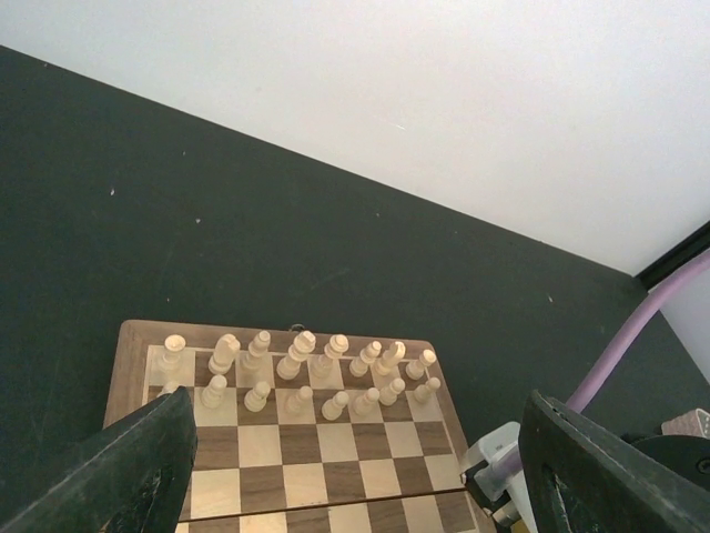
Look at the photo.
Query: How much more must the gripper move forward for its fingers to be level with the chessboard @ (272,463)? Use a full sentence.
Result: The fingertips would draw level with the chessboard @ (272,463) after a forward move of 143 mm.
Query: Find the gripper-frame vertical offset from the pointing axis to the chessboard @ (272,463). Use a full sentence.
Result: The TCP, moving up or down in the gripper's frame to center on the chessboard @ (272,463), needs to go 184 mm down.
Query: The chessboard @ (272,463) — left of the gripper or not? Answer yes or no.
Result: Yes
